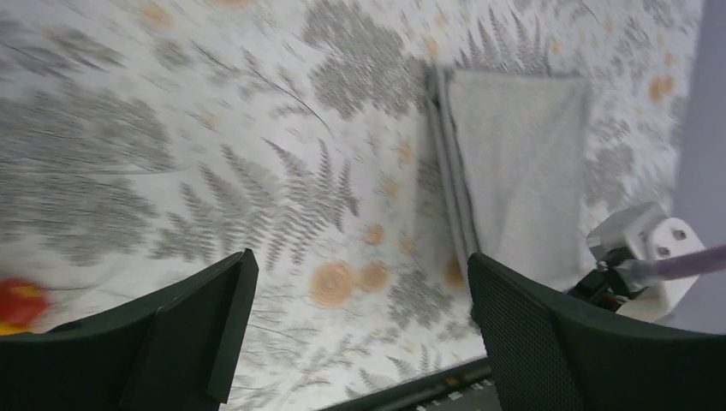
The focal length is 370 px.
Depth-wise, which is further back, the surface at (395, 73) or the surface at (704, 241)?
The surface at (704, 241), it's more distant.
Calculate the distance from the surface at (56, 143) to the surface at (517, 174). Use centimetres.
Roughly 40.2 centimetres in a straight line.
Is the surface at (517, 174) at a shallower depth than the surface at (333, 141)?
No
